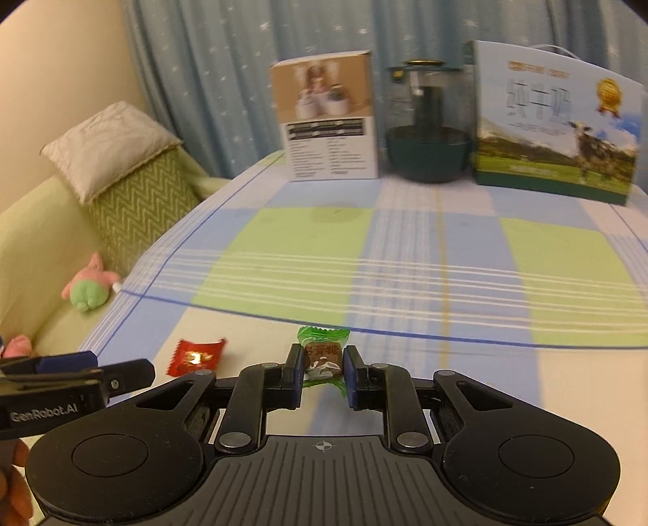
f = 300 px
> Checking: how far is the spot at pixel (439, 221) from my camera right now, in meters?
About 0.311 m.
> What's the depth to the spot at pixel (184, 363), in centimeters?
I'd say 20.4 cm.
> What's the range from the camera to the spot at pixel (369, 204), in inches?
Its depth is about 14.2 in.
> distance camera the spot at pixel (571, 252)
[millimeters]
The camera is 238 mm from the spot at pixel (571, 252).
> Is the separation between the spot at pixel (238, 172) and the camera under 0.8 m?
No
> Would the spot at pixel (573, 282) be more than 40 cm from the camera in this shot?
No
